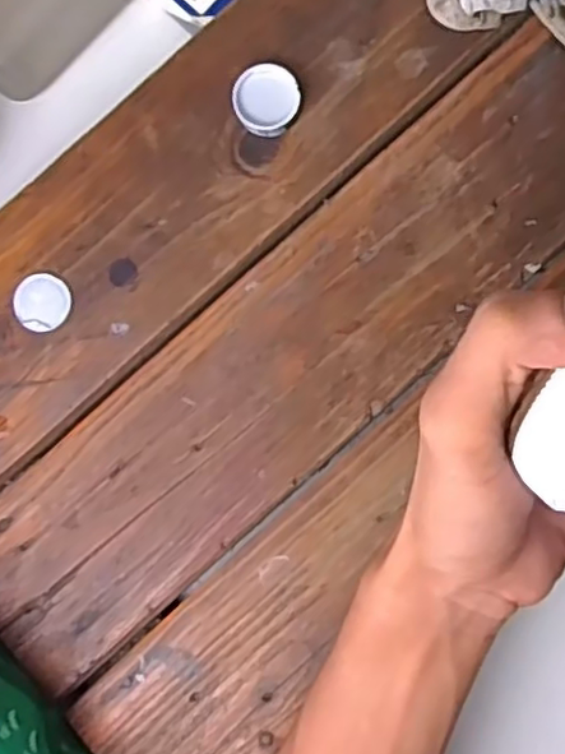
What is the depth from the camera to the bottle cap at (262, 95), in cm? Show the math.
Opposite edges: (266, 62), (266, 137)
Physical span across the line of sight ≈ 3.5 cm
Span in the image = 137 - 62 = 75 px
Focal length ≈ 810 px
Distance = focal length × physical span / span in the image = 810 × 3.5 / 75 = 37.8 cm
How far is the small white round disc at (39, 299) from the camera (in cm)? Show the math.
Opposite edges: (42, 272), (42, 334)
Physical span across the line of sight ≈ 2.9 cm
Span in the image = 334 - 272 = 62 px
Distance = focal length × physical span / span in the image = 810 × 2.9 / 62 = 37.9 cm
